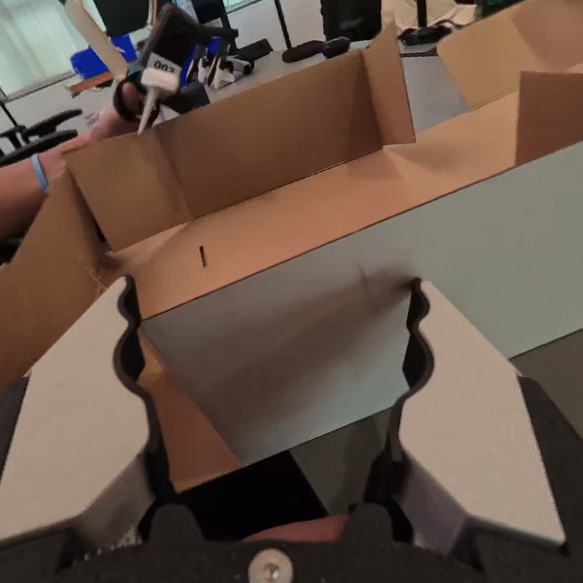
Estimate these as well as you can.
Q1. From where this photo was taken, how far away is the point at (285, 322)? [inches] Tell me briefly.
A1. The range from the camera to the point at (285, 322) is 5.7 in.

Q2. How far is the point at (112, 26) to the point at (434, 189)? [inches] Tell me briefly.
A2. The point at (112, 26) and the point at (434, 189) are 155.1 in apart.

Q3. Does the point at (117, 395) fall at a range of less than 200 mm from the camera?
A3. Yes

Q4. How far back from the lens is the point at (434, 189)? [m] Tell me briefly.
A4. The distance from the camera to the point at (434, 189) is 0.327 m.

